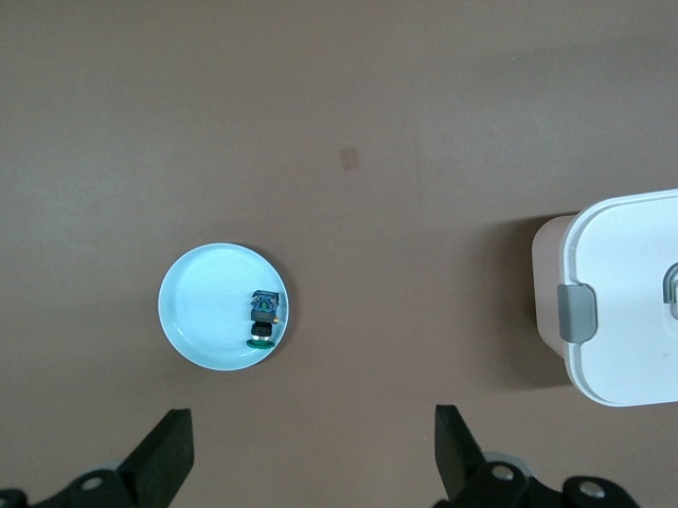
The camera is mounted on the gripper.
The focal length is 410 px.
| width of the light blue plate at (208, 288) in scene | 0.183 m |
